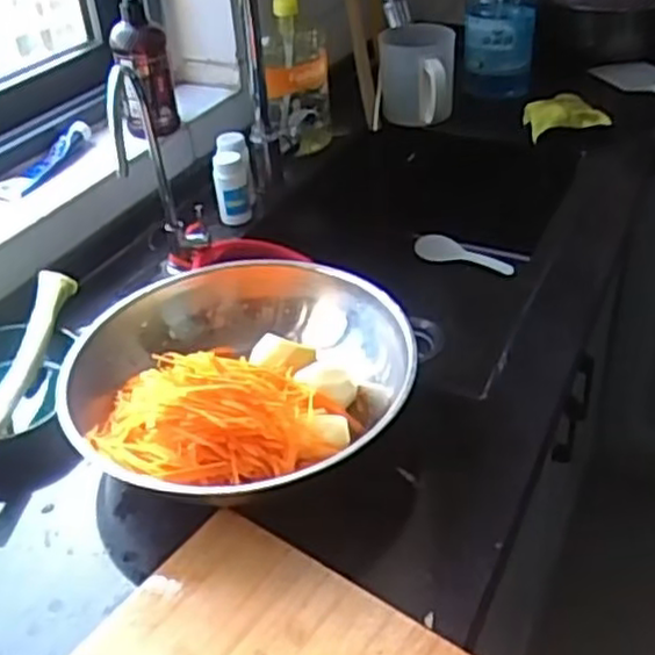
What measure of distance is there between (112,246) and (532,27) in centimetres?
80.8

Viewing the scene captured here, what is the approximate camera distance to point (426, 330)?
1.177 metres

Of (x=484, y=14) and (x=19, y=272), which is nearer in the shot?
(x=19, y=272)

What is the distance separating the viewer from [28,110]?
1.118 m

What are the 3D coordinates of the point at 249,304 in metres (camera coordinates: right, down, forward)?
(-0.081, -0.024, 0.828)

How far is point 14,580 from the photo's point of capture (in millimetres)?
629

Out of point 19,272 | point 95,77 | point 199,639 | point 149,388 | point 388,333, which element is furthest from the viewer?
point 95,77

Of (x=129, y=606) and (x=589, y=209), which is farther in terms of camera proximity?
(x=589, y=209)

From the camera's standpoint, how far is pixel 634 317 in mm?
1266

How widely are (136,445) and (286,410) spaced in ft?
0.409

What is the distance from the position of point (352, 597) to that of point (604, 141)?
0.899 meters

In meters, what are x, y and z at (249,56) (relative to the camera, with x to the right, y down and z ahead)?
(-0.116, -0.400, 1.155)

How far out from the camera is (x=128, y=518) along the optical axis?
0.670 metres

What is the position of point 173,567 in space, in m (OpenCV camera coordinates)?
(-0.115, 0.178, 0.613)

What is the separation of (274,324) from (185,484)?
0.270 metres

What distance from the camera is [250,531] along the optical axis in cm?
63.5

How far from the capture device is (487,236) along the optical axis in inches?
52.50

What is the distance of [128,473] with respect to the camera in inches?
24.35

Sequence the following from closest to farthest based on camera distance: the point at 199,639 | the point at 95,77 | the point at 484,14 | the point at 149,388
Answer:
the point at 199,639
the point at 149,388
the point at 95,77
the point at 484,14

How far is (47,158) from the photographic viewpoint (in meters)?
1.033

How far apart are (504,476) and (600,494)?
1062 mm

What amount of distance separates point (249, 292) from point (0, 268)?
29.5cm
